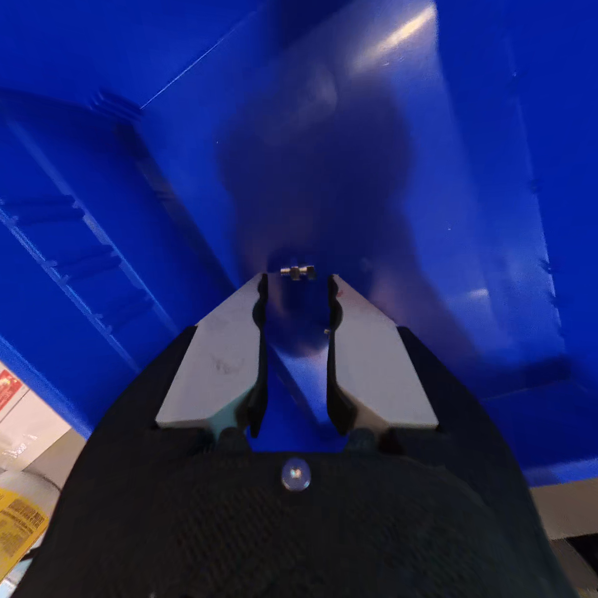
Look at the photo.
### how far is it the bolt at 297,272 to the blue bin at 453,194
1: 17cm
2: 32cm
3: 9cm
4: 58cm
3

### the depth at the point at 590,416?
1: 45cm
2: 15cm
3: 26cm
4: 77cm
2

### Give me the direct distance from the point at 215,398 to the point at 337,186.
1: 6cm
2: 12cm
2

### Does the blue bin at 453,194 appear closer to the camera than the point at 339,394 in this picture?
1: No
2: Yes
1

### Depth estimate for the bolt at 297,272, please.
1: 15cm
2: 31cm
3: 64cm
1

### Please tell me the depth of the point at 337,186 as seen from the camera.
1: 14cm
2: 7cm
3: 3cm
4: 2cm
1

### Verify: the point at 277,139 has smaller depth from the camera than the point at 331,391.
1: No
2: Yes
1

